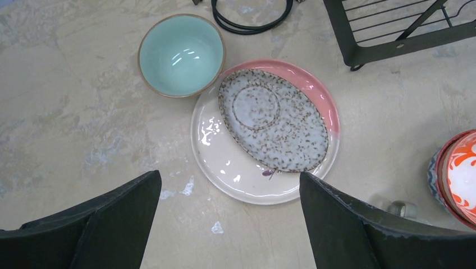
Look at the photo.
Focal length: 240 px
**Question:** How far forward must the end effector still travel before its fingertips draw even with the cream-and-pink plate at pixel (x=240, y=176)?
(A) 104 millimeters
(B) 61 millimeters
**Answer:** A

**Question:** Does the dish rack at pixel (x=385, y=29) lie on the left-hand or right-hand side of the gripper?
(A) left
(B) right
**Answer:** B

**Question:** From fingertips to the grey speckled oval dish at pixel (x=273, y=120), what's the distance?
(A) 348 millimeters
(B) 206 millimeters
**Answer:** B

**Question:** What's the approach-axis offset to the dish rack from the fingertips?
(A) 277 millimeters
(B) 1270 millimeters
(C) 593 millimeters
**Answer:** A

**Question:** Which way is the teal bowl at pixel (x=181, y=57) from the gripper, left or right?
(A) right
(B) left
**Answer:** B

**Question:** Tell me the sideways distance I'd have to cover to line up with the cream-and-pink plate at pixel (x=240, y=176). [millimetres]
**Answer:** Right: 7 millimeters

